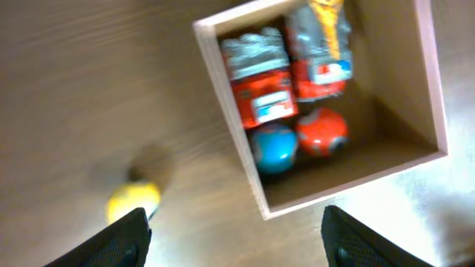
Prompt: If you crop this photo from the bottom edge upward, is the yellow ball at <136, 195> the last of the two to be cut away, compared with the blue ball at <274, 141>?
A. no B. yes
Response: A

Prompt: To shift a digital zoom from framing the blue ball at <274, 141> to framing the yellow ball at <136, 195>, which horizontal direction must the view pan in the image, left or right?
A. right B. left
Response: B

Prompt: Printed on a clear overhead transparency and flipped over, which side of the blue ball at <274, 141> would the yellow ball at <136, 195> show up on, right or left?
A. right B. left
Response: A

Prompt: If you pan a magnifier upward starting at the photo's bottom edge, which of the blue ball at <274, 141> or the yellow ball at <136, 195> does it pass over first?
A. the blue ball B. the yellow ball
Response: B

